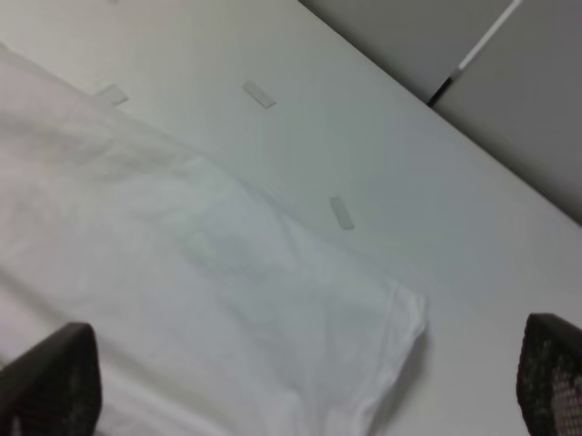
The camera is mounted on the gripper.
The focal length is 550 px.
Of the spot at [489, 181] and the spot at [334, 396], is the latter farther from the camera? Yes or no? No
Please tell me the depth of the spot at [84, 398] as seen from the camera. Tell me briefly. Depth: 11.0cm.
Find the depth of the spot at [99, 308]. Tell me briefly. Close to 37.2cm.
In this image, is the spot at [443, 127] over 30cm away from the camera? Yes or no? Yes
